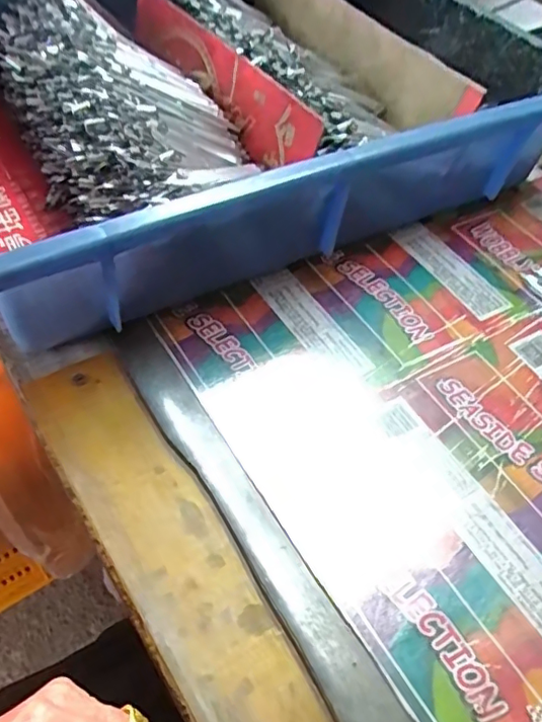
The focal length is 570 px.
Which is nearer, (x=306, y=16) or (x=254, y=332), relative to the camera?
(x=254, y=332)

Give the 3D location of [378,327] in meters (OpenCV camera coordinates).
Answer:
(0.065, -0.018, 0.366)

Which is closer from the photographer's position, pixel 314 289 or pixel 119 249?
pixel 119 249

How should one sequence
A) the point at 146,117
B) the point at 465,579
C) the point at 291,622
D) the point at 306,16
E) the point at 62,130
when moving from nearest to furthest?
the point at 291,622 → the point at 465,579 → the point at 146,117 → the point at 62,130 → the point at 306,16

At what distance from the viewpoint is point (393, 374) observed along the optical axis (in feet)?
1.135

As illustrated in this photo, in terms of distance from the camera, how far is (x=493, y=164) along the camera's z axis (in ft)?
1.392

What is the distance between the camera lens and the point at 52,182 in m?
0.385

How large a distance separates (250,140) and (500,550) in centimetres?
28.7

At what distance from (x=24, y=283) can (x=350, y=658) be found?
223 millimetres

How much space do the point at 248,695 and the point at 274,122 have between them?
12.74 inches

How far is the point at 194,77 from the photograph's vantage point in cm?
41.9

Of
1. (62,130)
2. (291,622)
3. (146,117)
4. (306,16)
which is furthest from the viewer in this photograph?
(306,16)

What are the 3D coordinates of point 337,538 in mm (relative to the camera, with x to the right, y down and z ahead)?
(32, 86, 271)

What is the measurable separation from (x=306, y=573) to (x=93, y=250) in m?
0.182

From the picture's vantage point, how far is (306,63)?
1.269 ft

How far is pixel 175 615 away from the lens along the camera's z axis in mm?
238

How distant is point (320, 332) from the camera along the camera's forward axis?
0.360 m

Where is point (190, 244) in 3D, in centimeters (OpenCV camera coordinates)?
(-4.5, -6.2, 32.4)

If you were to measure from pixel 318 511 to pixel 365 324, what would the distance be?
0.135 metres

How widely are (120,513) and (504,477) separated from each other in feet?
0.654

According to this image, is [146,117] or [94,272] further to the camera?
[146,117]

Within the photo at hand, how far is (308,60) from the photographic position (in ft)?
1.279

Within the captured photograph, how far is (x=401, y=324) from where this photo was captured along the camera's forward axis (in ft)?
1.215
